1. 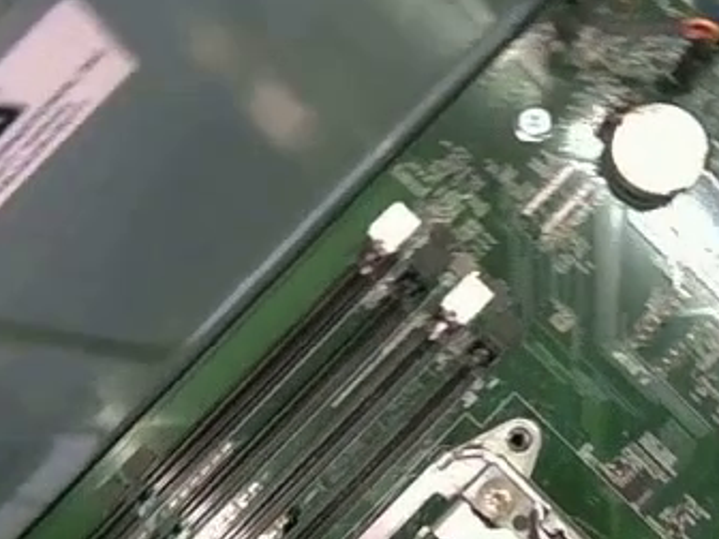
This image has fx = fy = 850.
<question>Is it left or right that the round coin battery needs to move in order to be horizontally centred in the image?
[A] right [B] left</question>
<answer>[B] left</answer>
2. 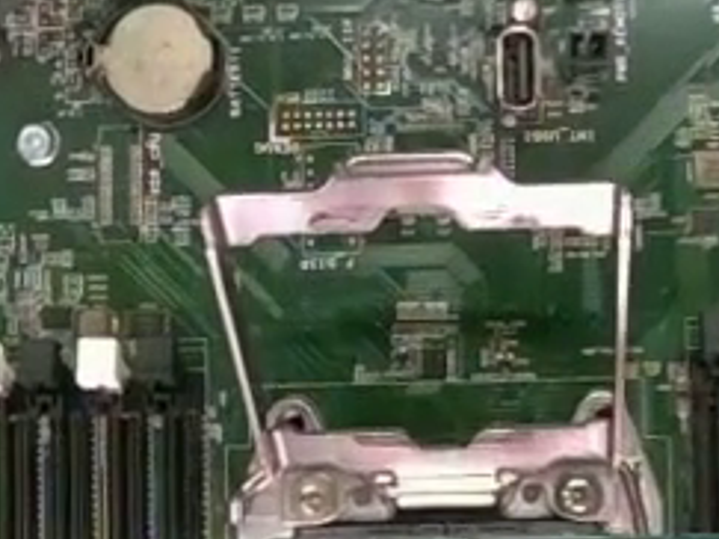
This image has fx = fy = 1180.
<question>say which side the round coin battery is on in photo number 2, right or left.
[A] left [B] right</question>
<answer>[A] left</answer>
